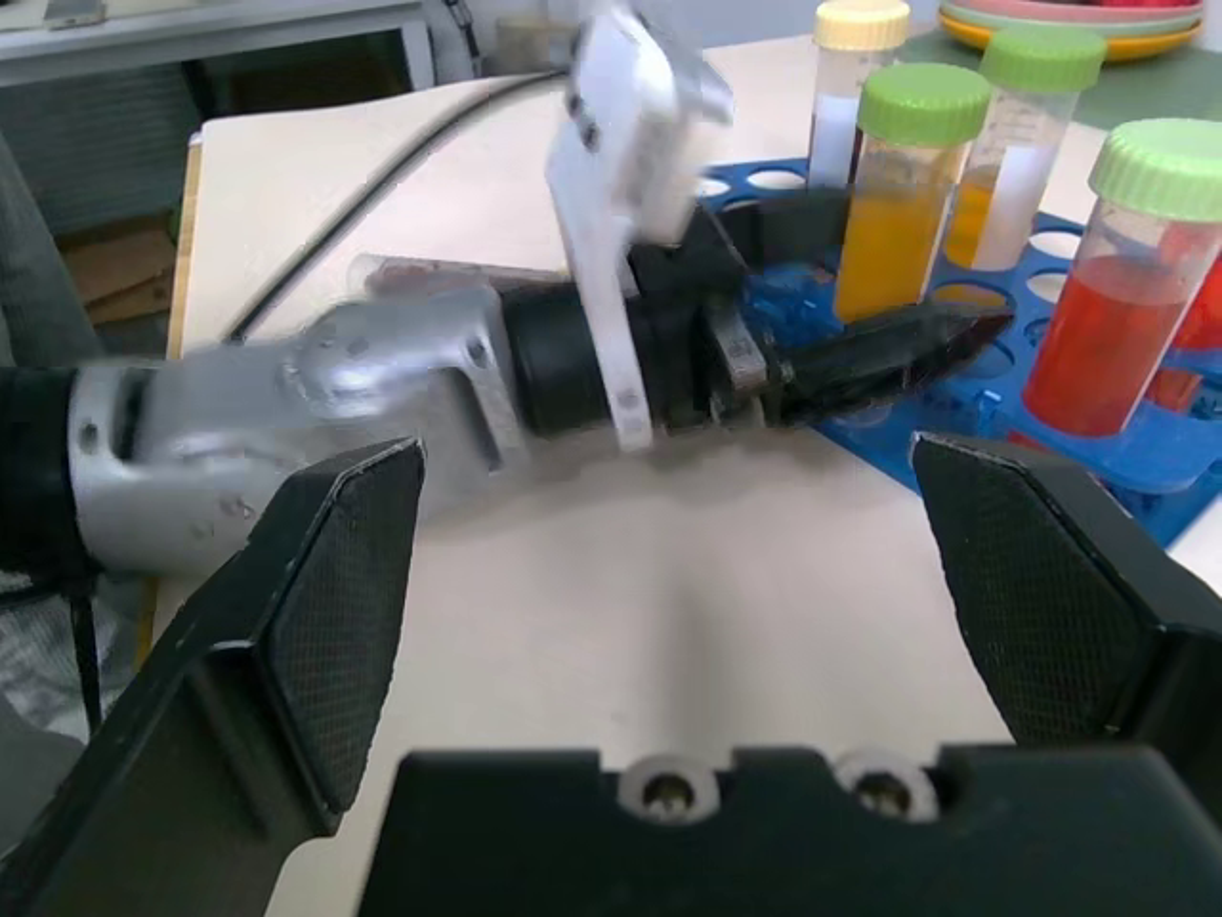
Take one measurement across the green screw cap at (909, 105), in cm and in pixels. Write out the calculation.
True span ≈ 3.5 cm
Edges: (862, 105), (988, 105)
Span in the image = 988 - 862 = 126 px
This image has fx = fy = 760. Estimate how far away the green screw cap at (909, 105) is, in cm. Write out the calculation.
Depth = focal length × true span / span in the image = 760 × 3.5 / 126 = 21.1 cm
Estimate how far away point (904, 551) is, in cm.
22.2
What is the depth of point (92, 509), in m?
0.185
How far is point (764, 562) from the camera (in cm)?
22.3
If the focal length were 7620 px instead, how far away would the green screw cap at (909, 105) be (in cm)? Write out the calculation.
Depth = focal length × true span / span in the image = 7620 × 3.5 / 126 = 211.7 cm
